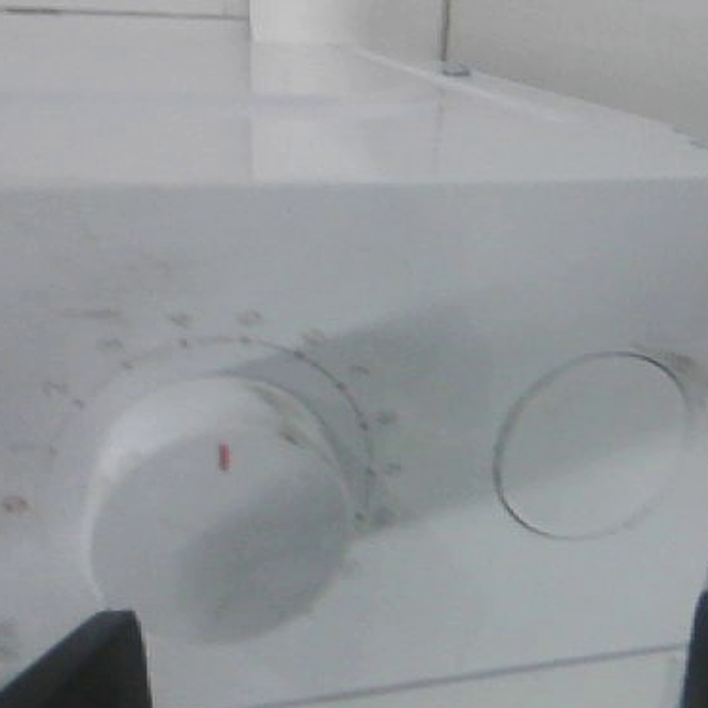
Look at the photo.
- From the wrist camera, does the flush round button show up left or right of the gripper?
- Right
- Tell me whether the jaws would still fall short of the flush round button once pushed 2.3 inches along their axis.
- Nope
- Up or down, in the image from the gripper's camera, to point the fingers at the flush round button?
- Up
